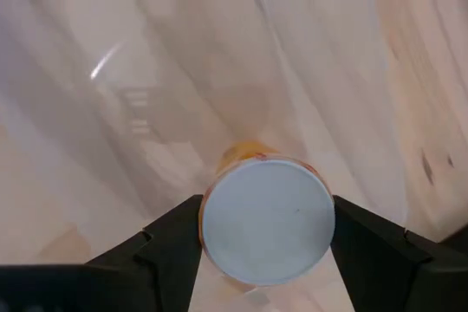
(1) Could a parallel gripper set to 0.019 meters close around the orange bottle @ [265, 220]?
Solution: no
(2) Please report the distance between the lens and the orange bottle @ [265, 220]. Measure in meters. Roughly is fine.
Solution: 0.09 meters
